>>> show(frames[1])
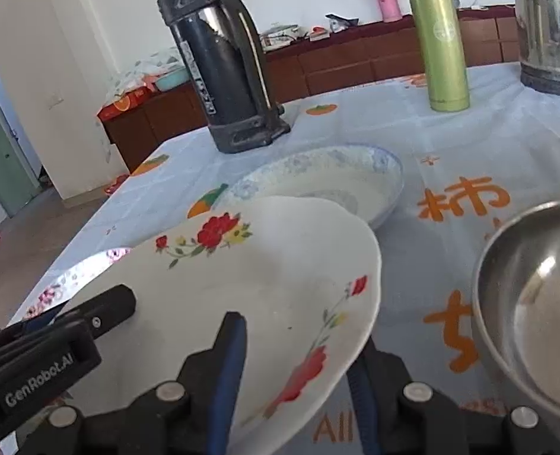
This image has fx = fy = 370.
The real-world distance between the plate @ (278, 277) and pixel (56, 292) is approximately 28.7 centimeters.
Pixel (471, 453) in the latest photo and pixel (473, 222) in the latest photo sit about 21.9 centimeters from each other.
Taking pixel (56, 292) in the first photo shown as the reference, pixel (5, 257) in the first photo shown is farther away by 297.0 centimeters.
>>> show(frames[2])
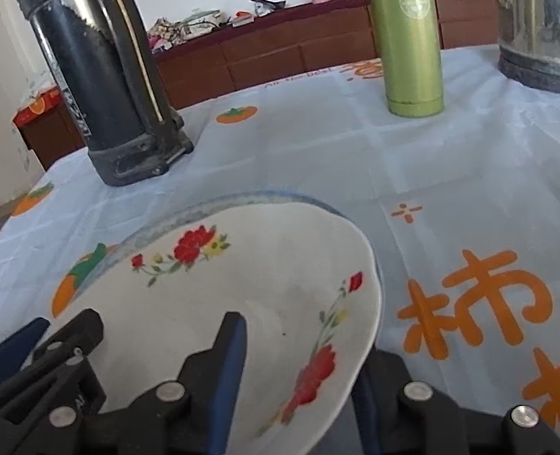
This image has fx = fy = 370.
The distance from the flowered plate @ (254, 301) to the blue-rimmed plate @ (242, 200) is 5.8 centimeters.
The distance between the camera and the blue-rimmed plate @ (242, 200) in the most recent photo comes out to 20.1 centimeters.
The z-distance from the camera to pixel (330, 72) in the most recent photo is 48.7 centimeters.
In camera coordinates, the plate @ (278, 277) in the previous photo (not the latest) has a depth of 17.4 centimeters.
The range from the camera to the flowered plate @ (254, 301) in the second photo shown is 17.3 centimeters.
